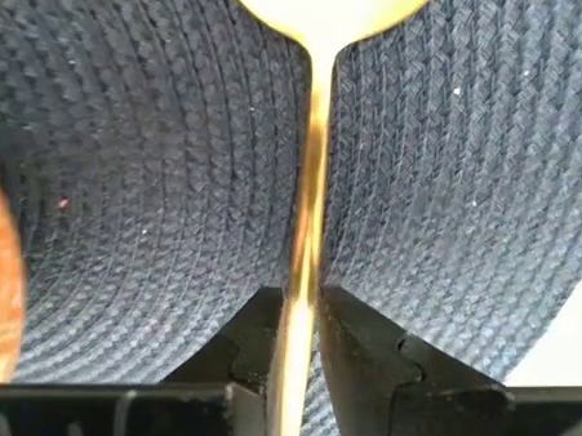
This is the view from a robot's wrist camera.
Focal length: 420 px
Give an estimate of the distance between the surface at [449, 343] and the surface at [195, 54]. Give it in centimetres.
~10.6 centimetres
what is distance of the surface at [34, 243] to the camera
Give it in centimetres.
~11.0 centimetres
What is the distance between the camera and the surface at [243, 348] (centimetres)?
~6.8 centimetres
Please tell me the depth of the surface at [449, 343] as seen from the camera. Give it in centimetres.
~12.6 centimetres
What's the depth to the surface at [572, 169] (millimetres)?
~103 millimetres
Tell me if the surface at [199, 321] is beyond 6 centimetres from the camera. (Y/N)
Y
